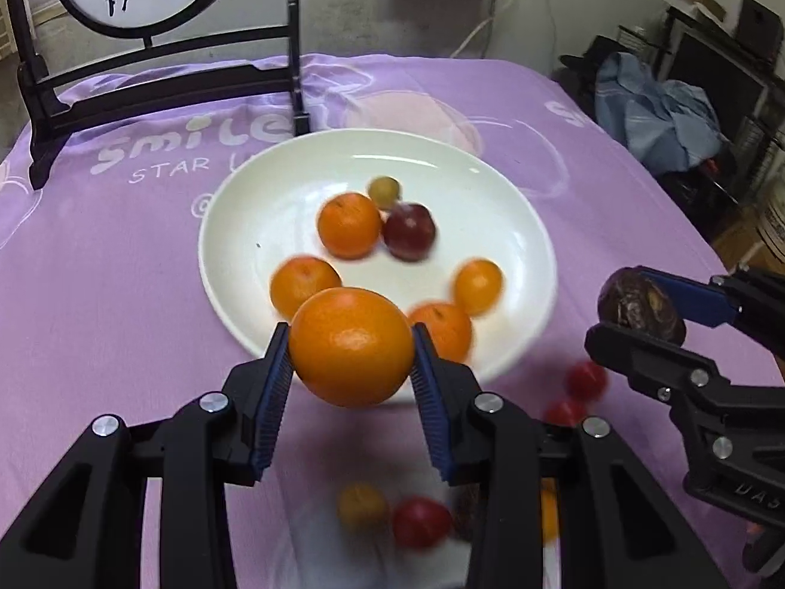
### To group a napkin with the cloth @ (67, 307), which side of the photo, left or right, should it be placed on?
left

### Which side should I shove the cloth @ (67, 307) from, right or left, so it slides out of the frame across the more distant side edge?
left

